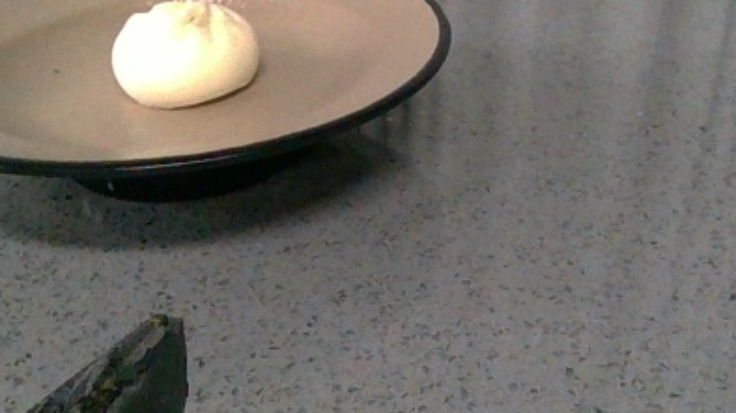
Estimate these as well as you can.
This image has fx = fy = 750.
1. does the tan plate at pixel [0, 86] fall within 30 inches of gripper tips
Yes
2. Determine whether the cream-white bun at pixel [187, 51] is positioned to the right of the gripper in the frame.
No
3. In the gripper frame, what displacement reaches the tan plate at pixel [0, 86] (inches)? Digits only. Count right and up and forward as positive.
(-7.1, -2.2, 8.3)
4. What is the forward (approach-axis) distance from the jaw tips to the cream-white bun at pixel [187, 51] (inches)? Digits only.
7.8
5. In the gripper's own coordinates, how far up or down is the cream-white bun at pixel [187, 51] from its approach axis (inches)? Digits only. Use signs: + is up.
-1.4
